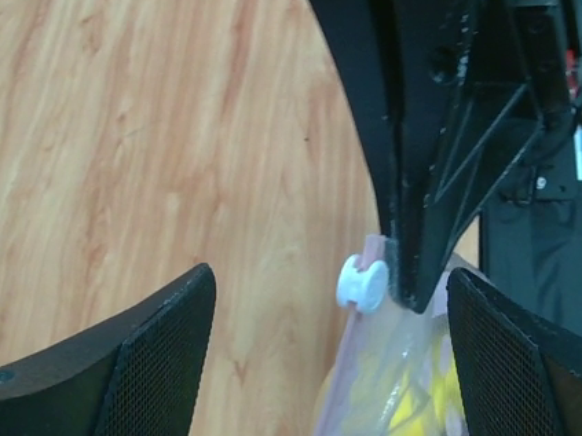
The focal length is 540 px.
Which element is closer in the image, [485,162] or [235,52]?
[485,162]

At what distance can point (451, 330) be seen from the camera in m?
0.140

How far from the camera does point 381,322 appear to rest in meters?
0.167

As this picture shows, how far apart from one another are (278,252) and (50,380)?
0.428 meters

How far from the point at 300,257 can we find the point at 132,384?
1.343 feet

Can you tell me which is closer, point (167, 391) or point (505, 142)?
point (167, 391)

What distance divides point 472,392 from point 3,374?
0.093 metres

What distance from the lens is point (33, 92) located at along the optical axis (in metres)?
0.611

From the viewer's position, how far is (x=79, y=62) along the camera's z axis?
0.614 meters

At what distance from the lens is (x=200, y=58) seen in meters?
0.588

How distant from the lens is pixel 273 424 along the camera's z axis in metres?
0.459

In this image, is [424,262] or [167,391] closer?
[167,391]

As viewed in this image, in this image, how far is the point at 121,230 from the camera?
0.540 m

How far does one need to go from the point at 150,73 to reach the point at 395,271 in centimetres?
49.6

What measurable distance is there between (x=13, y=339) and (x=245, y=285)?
0.227 meters

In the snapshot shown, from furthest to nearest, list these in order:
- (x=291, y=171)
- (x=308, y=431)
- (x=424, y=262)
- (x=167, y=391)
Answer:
(x=291, y=171) > (x=308, y=431) > (x=424, y=262) > (x=167, y=391)

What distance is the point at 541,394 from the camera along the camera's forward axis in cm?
8.0

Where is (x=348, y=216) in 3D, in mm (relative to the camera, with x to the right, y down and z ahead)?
(55, -1, 503)

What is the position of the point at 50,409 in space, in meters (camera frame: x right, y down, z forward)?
(-0.029, 0.023, 0.067)

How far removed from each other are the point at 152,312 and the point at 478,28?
4.47 inches

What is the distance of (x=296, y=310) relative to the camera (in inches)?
19.11

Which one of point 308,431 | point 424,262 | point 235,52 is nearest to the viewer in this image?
point 424,262

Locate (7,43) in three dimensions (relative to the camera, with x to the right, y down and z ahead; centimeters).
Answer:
(-32.6, -20.2, 64.0)
